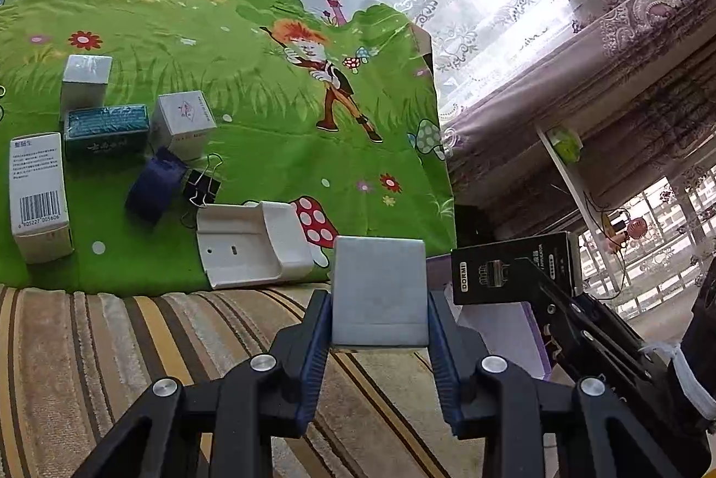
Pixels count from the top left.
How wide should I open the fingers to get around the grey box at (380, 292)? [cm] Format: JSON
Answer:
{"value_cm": 3.3}
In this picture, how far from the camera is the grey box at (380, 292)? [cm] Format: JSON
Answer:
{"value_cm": 11.3}
